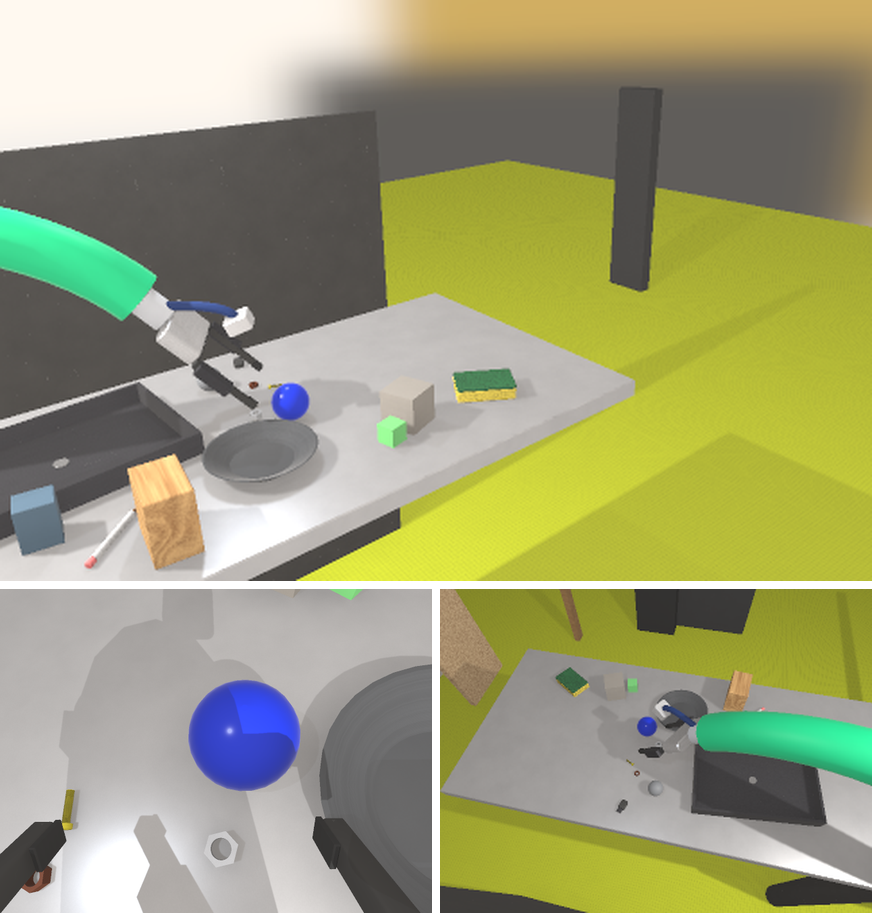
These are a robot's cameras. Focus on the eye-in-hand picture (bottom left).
### How far off is the nut @ 209,849 from the fingertips in each gripper direction?
a) 0.01 m right / 0.03 m down / 0.02 m forward
b) 0.01 m right / 0.03 m up / 0.02 m forward
a

### Give the distance from the end effector fingertips to the bolt @ 67,809.
a) 0.09 m
b) 0.30 m
c) 0.17 m
d) 0.55 m
a

### Looking at this frame, how far are the fingertips from the ball @ 244,735?
a) 0.03 m
b) 0.01 m
c) 0.04 m
c

### What distance separates the plate @ 420,781 from the camera?
a) 0.33 m
b) 0.21 m
c) 0.09 m
d) 0.14 m
d

### Sideways, where's the plate @ 420,781 compared to the fingertips?
a) 0.12 m right
b) 0.12 m left
a

